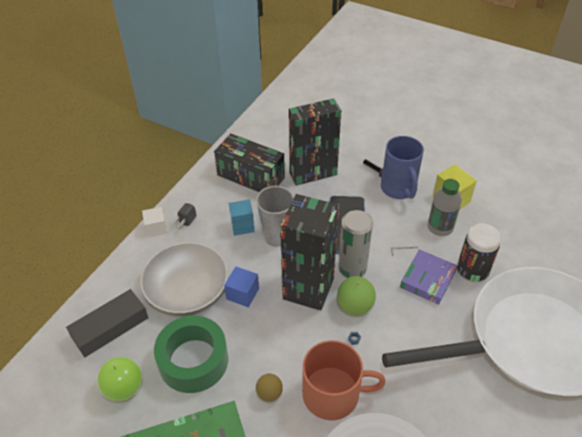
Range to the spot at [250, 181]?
About 127.5 centimetres.
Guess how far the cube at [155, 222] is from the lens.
About 118.7 centimetres.
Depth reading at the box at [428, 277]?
About 111.7 centimetres.
